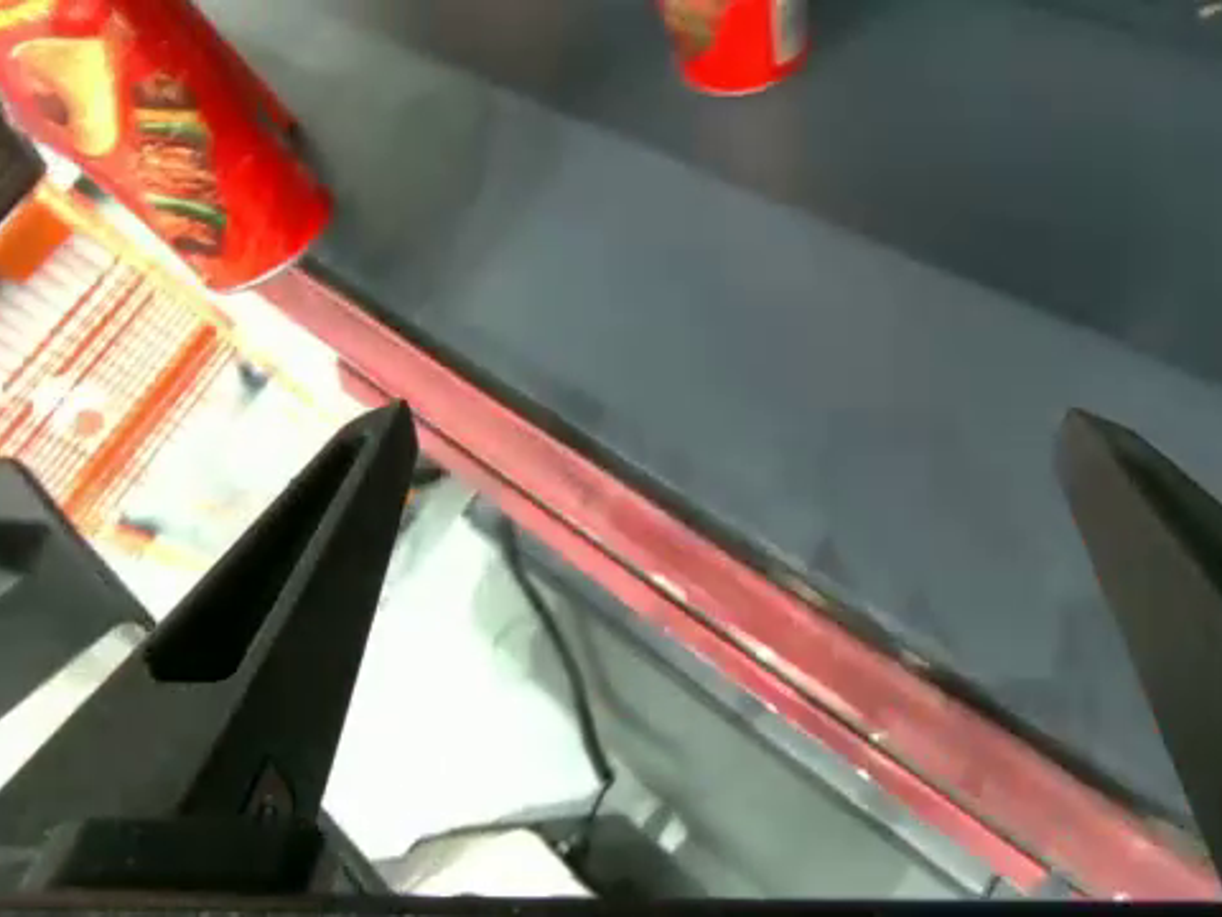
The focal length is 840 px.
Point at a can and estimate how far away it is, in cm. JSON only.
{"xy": [731, 59], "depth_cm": 40.1}
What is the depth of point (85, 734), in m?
0.07
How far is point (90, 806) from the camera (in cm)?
6.5
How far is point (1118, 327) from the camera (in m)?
0.33
